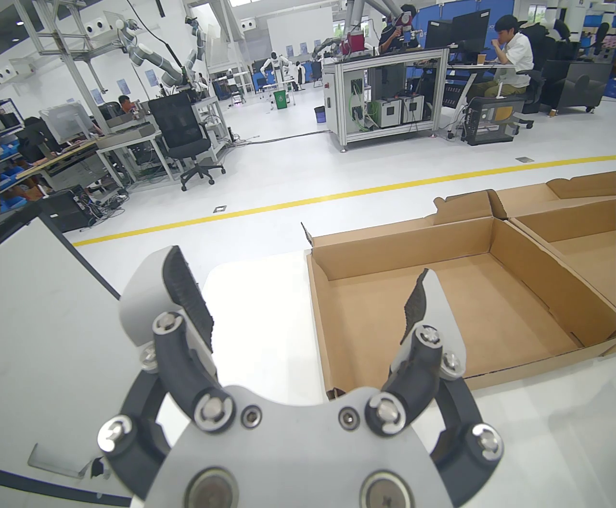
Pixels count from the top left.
i need the depth for the spot at pixel x=533, y=448
1. 0.19 meters
2. 0.31 meters
1. 0.19 meters
I need the actual distance from the spot at pixel x=114, y=305 to the spot at pixel x=117, y=184, not the on-screen one.
1. 1.79 meters
2. 15.39 meters
3. 3.67 meters
4. 7.51 meters
3. 3.67 meters
Any idea how far the spot at pixel x=147, y=220 is from the spot at pixel x=533, y=448?
1. 2.99 meters
2. 5.01 meters
1. 2.99 meters
Estimate how far from the lens the spot at pixel x=155, y=160 is.
1. 1.76 meters
2. 5.11 meters
3. 3.59 meters
4. 2.52 meters
3. 3.59 meters
Can you measure the spot at pixel x=155, y=160 to the spot at pixel x=195, y=114?
1. 0.35 meters
2. 0.68 meters
3. 1.33 meters
4. 2.59 meters
3. 1.33 meters
closest to cam between the spot at pixel x=117, y=184 and the spot at pixel x=147, y=220?
1. the spot at pixel x=117, y=184
2. the spot at pixel x=147, y=220
2. the spot at pixel x=147, y=220
Estimate how far from the lens the spot at pixel x=258, y=94 is.
1. 13.04 meters
2. 5.93 meters
2. 5.93 meters
